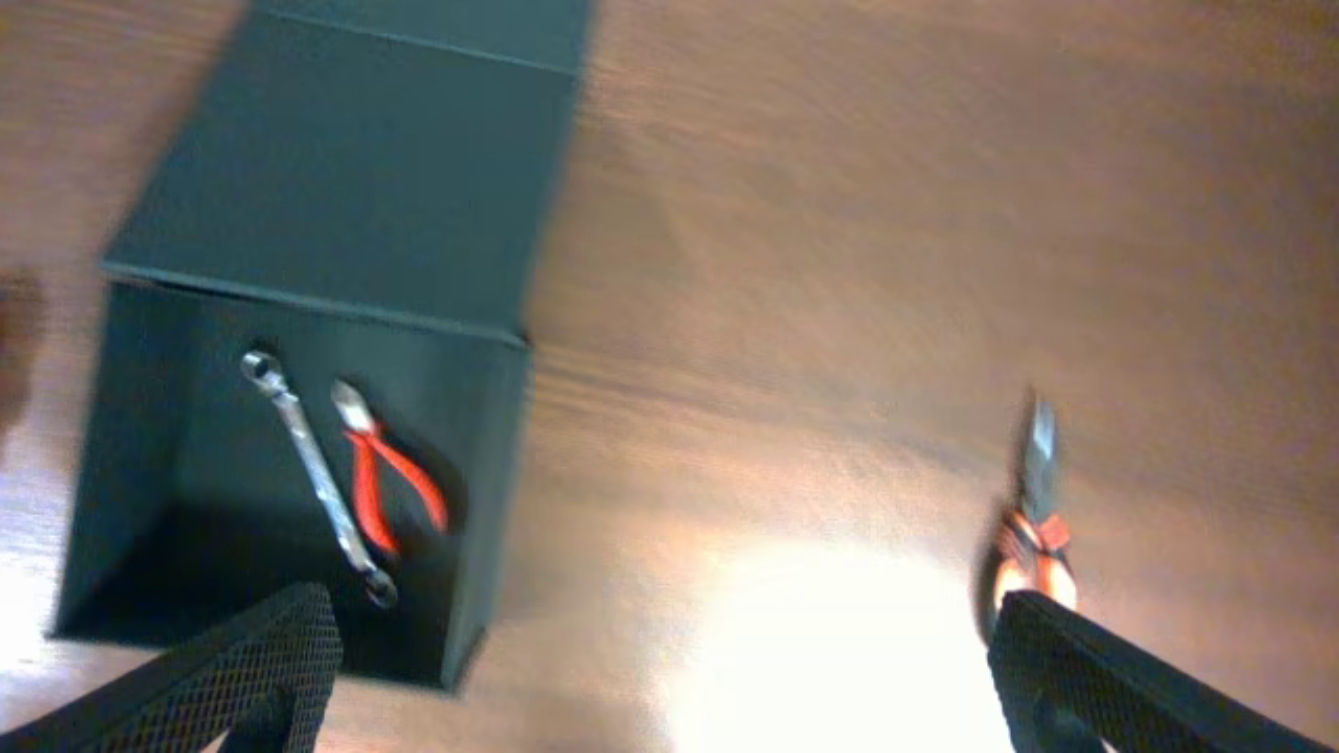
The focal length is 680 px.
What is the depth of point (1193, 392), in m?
0.444
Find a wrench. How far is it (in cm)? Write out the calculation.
Location: (262, 369)
Edge pixels: (251, 350), (393, 606)
Apparent span = √((393 − 251)² + (606 − 350)²) = 293 px
Real span ≈ 17.4 cm
Depth = focal length × real span ÷ apparent span = 680 × 17.4 ÷ 293 = 40.4 cm
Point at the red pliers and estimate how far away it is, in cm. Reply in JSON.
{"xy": [365, 429], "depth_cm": 40.5}
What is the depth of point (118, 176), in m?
0.401
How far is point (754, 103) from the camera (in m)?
0.423
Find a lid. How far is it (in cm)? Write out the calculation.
Location: (346, 197)
Edge pixels: (178, 140), (543, 213)
Apparent span = √((543 − 178)² + (213 − 140)²) = 372 px
Real span ≈ 19.8 cm
Depth = focal length × real span ÷ apparent span = 680 × 19.8 ÷ 372 = 36.2 cm
